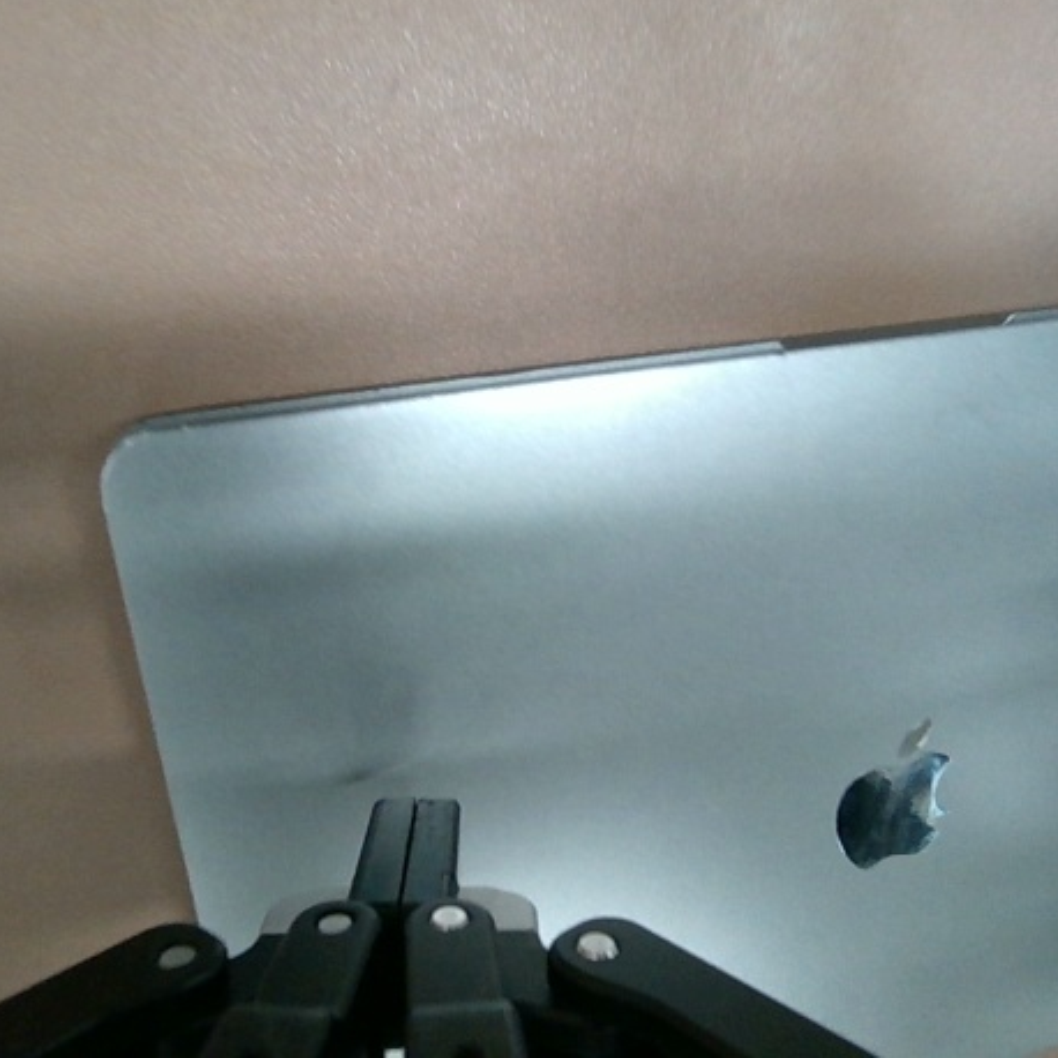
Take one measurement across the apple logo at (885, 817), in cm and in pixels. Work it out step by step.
Physical size ≈ 3.3 cm
Edge pixels: (846, 852), (947, 764)
Size in the image = √((947 − 846)² + (852 − 764)²) = 134 px
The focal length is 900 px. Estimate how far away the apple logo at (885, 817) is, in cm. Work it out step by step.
Distance from the camera = focal length × physical size / size in the image = 900 × 3.3 / 134 = 22.2 cm
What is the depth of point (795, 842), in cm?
21.3
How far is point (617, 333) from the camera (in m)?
0.173
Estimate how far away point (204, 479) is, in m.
0.154
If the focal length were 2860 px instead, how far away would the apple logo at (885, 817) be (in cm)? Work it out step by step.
Distance from the camera = focal length × physical size / size in the image = 2860 × 3.3 / 134 = 70.4 cm
